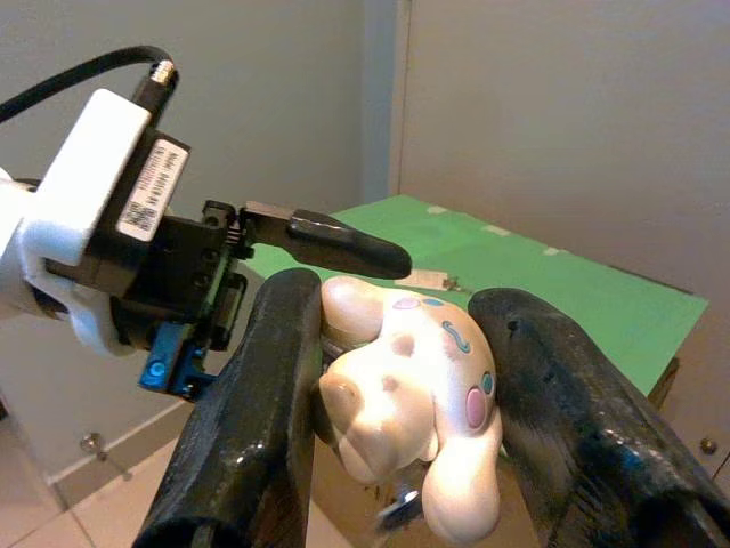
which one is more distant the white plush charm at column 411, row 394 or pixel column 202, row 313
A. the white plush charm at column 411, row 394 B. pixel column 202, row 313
B.
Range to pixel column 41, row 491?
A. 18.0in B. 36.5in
B.
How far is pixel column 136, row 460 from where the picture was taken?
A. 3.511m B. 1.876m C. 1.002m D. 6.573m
C.
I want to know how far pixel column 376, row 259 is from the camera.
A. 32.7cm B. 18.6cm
B.
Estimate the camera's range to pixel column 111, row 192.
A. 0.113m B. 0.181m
A.
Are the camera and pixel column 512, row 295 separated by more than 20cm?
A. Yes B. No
B.
